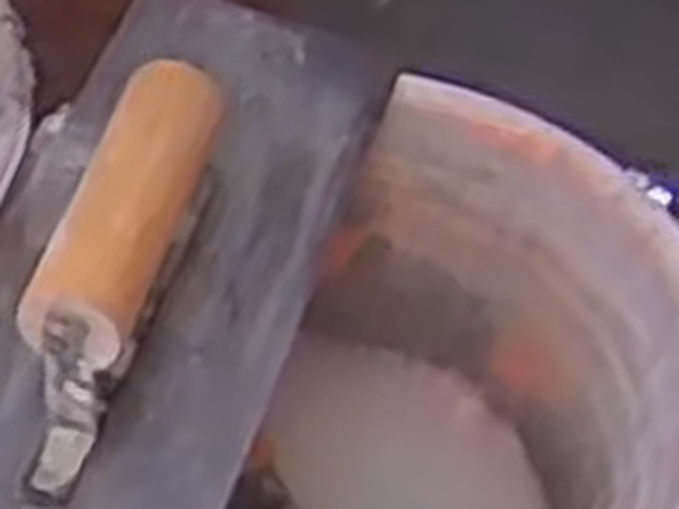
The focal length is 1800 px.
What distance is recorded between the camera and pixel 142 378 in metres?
0.53

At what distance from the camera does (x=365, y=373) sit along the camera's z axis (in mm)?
698

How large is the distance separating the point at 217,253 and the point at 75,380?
0.09 m

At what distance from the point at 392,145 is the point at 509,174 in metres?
0.04

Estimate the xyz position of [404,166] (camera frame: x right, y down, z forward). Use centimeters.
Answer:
(2.3, -3.2, 66.1)

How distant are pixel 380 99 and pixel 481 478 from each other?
0.489 ft

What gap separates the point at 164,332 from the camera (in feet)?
1.80

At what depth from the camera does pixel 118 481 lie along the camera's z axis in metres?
0.51

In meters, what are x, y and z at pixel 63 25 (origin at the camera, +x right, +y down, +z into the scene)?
(-0.107, -0.089, 0.696)

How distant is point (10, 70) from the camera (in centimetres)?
59.2

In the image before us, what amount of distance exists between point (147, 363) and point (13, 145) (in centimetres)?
8.5

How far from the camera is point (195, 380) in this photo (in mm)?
541

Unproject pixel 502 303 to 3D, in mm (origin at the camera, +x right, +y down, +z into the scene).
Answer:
(59, 18, 670)

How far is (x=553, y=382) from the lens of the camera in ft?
2.16

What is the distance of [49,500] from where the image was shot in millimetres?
505

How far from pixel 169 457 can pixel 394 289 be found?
0.18m

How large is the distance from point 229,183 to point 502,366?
0.462 feet

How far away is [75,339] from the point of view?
483 millimetres
